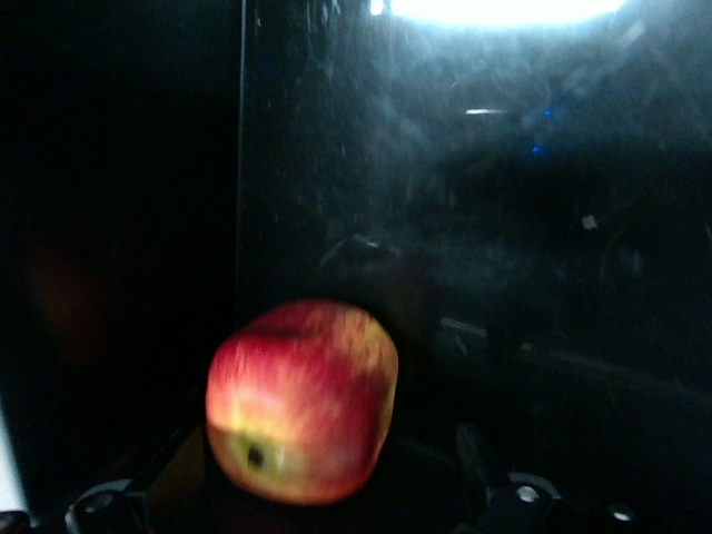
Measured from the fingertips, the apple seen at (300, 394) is 0.037 m away.
